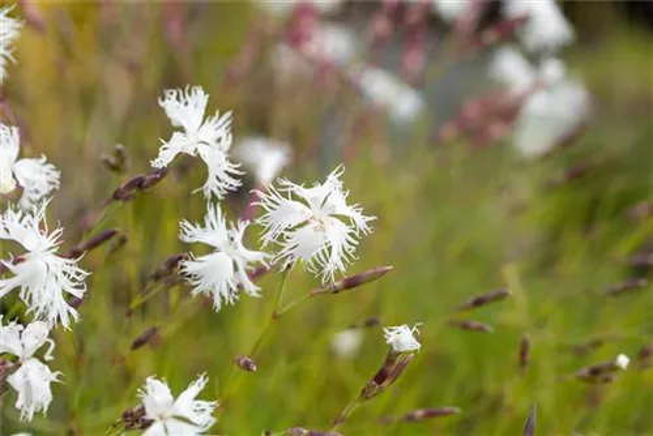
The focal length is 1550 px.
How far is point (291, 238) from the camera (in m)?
0.400
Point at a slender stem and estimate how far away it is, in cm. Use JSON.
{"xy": [261, 334], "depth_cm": 43.1}
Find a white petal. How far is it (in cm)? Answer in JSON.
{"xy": [33, 388], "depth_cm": 38.0}
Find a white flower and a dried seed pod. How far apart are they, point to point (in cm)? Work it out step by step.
White flower: pixel (312, 225), depth ≈ 39.9 cm
Dried seed pod: pixel (353, 281), depth ≈ 41.9 cm
Difference across the image ≈ 1.9 cm
Depth difference = 41.9 - 39.9 = 2.0 cm
Distance = √(difference across the image² + depth difference²) = √(1.9² + 2.0²) = 2.8 cm
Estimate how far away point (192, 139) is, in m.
0.407
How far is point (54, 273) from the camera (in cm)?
38.7
